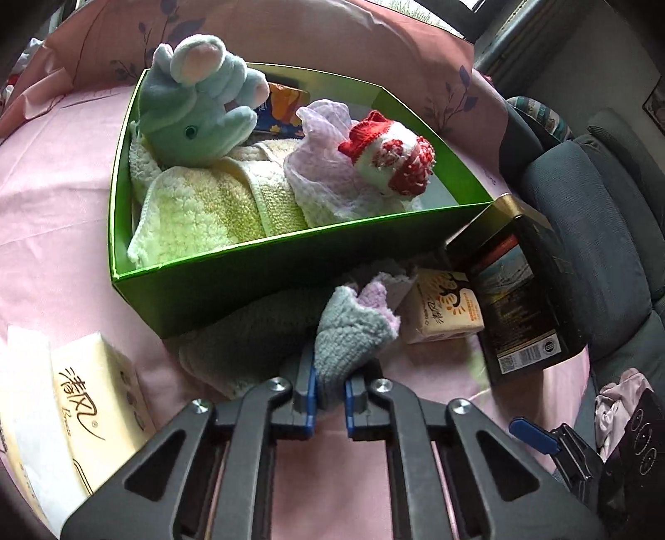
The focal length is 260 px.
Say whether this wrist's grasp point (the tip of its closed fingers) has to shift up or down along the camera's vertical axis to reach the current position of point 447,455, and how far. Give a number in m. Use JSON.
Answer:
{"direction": "down", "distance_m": 0.023}

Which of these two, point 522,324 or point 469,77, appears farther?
point 469,77

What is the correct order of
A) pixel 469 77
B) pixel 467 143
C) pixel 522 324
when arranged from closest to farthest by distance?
pixel 522 324, pixel 469 77, pixel 467 143

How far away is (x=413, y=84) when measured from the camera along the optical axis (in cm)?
39.5

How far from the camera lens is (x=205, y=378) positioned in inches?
4.09

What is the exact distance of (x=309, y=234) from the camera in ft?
0.31

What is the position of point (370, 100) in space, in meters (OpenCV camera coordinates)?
(0.047, -0.219, 0.270)

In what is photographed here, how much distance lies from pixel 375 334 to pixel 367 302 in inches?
0.68

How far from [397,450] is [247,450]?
0.129ft

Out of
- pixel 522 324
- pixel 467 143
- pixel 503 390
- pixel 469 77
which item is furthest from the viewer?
pixel 467 143

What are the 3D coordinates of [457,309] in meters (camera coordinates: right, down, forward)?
(0.093, 0.028, 0.175)

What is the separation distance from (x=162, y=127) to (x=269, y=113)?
107mm

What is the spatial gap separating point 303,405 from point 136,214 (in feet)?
0.40

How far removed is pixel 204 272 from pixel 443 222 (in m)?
0.16

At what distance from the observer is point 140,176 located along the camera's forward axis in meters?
0.10

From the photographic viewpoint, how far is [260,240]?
8.4cm

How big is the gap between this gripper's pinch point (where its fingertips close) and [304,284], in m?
0.03

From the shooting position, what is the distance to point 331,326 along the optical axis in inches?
3.70

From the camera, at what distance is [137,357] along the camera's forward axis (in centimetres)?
10.1

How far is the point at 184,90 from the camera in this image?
0.10m

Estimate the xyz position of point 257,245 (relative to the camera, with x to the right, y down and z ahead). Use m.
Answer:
(-0.026, -0.009, 0.083)

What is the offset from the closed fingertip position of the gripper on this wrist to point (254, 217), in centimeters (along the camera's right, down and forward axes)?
(-4.3, -6.5, 0.3)

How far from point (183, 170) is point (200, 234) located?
0.04 m

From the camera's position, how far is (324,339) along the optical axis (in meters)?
0.09

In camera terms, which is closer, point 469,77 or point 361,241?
point 361,241

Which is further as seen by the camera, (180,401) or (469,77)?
(469,77)

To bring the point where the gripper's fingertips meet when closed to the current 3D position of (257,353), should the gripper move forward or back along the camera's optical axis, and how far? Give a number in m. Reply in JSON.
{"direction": "back", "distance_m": 0.018}
